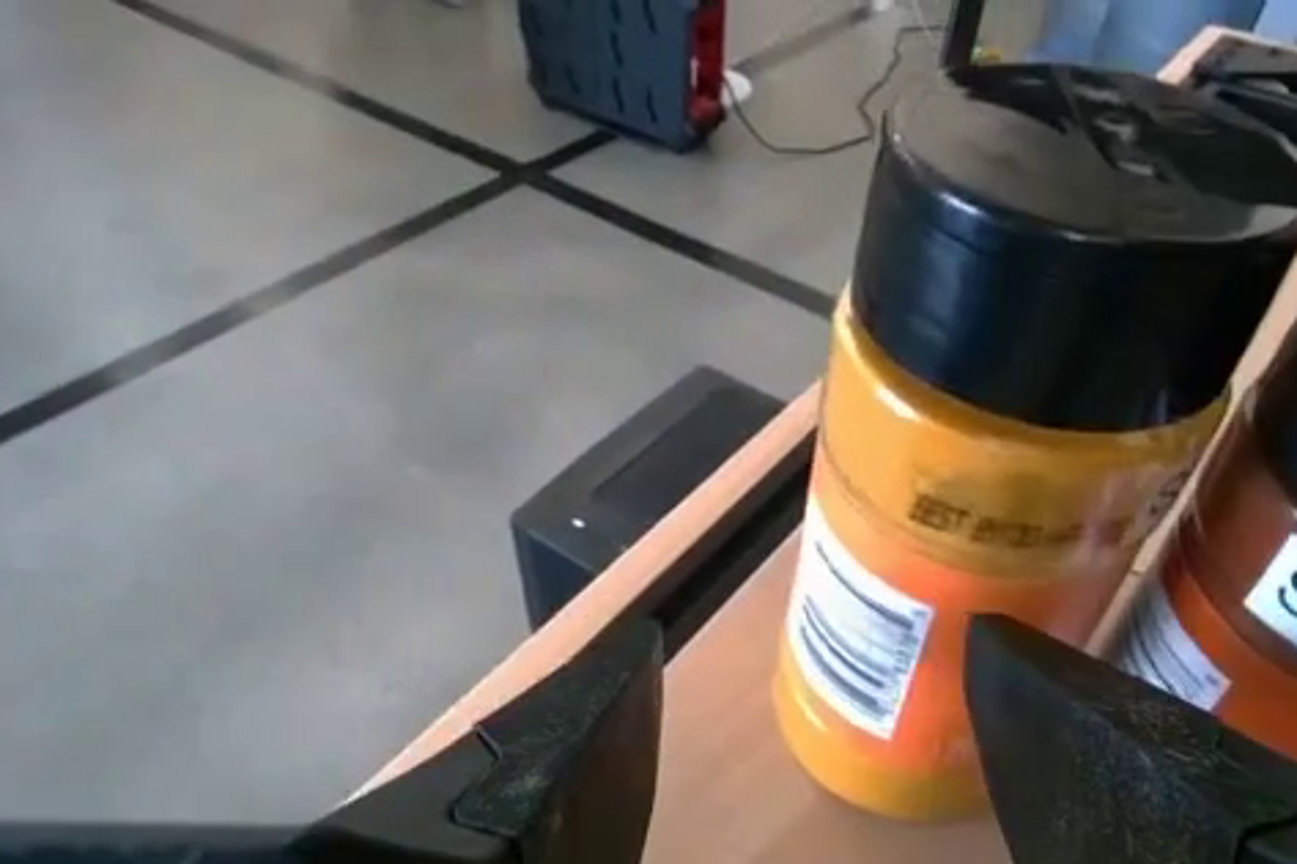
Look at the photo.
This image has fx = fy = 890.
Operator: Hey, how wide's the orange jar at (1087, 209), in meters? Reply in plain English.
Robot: The orange jar at (1087, 209) has a width of 0.044 m.
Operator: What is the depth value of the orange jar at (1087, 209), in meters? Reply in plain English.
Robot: The camera sees the orange jar at (1087, 209) at a depth of 0.083 m.
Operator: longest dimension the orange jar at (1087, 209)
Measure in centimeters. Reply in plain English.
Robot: End to end, the orange jar at (1087, 209) spans about 11.4 cm.
